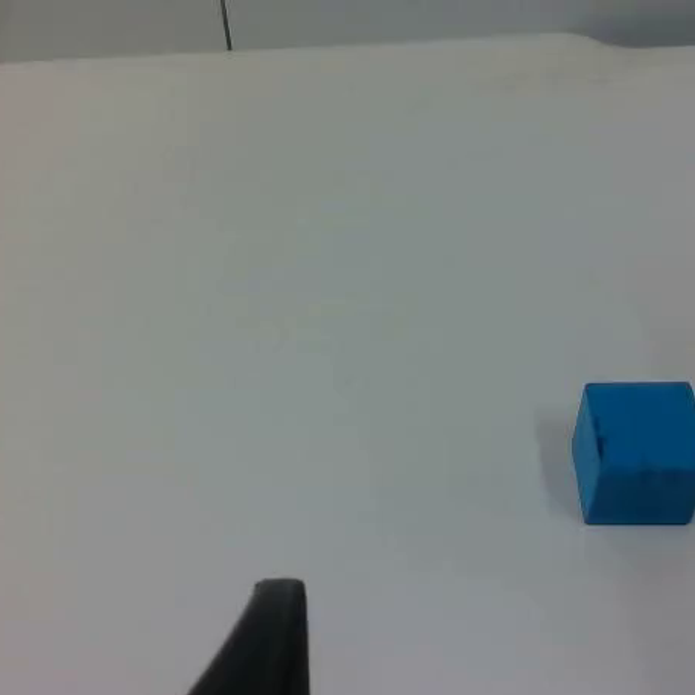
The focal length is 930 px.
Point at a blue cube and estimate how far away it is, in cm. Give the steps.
Pixel: (641, 449)
Endpoints: (642, 383), (642, 523)
Size in the image = 523 - 383 = 140 px
Physical size ≈ 6.7 cm
Distance from the camera = focal length * physical size / size in the image = 930 * 6.7 / 140 = 44.5 cm
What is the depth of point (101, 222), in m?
0.625
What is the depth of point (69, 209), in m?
0.635
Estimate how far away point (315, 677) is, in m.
0.411
